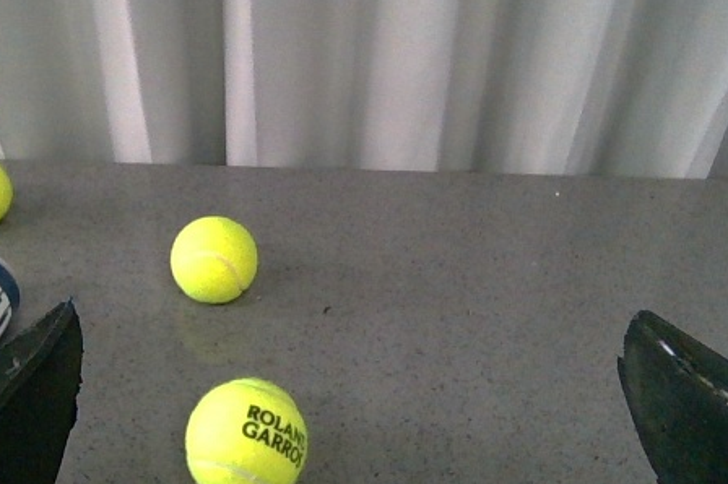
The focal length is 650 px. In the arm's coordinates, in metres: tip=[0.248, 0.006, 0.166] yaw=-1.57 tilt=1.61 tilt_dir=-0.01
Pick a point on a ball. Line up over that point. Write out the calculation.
Ball: pixel (246, 427)
Spot straight below the gripper: below the image
Offset right in the image ≈ -0.033 m
Offset up in the image ≈ 0.160 m
Image right, in the arm's axes = (cos(yaw), sin(yaw)) = (cos(-1.57), sin(-1.57)) = (0.001, -1.000)
Image up, in the arm's axes = (-sin(yaw), cos(yaw)) = (1.000, 0.001)
Move = offset right · image right + offset up · image up = -0.033 · (0.001, -1.000) + 0.160 · (1.000, 0.001) = (0.160, 0.033) m
Target = tip + move = (0.248, 0.006) + (0.160, 0.033) = (0.408, 0.039) m
Distance to move = √(0.160² + 0.033²) = 0.163 m
Lined up already (within 0.02 m)? 0.163 ≥ 0.02, so no
